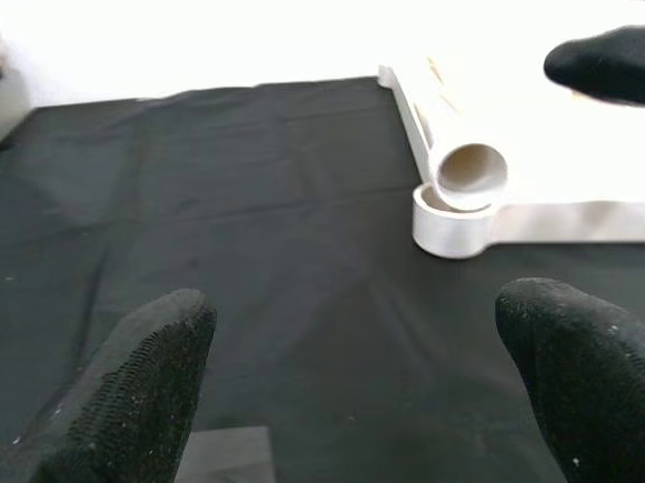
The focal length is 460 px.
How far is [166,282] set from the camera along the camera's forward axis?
342mm

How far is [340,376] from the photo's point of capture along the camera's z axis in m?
0.266

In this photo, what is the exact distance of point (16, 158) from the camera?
53.5 cm

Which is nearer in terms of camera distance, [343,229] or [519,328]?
[519,328]

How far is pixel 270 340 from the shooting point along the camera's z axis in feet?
0.956

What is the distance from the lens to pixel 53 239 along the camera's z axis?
0.392 m

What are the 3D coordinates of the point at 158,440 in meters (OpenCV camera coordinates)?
(-0.026, 0.032, 0.071)

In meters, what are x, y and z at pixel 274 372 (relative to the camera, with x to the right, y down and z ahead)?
(-0.029, 0.078, 0.270)

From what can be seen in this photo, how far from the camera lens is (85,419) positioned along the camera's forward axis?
60 millimetres

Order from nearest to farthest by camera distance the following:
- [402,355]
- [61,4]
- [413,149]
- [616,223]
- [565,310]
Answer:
[565,310]
[402,355]
[616,223]
[413,149]
[61,4]

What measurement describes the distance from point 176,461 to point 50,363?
0.838 feet

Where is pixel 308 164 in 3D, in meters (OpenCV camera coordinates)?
(-0.015, -0.084, 0.496)

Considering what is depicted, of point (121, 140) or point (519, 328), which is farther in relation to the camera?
point (121, 140)

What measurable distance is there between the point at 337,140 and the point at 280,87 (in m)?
0.238

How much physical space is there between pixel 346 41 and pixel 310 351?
54.2 centimetres

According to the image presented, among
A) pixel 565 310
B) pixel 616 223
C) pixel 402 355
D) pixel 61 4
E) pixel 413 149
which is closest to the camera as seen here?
pixel 565 310

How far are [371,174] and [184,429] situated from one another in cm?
41.1

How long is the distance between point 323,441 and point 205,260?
0.184 m

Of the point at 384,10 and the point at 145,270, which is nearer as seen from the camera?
the point at 145,270

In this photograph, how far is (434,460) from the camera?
22.1 centimetres

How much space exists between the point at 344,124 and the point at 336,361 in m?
0.388

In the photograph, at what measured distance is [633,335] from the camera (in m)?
0.069

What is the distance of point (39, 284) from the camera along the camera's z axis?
13.55 inches
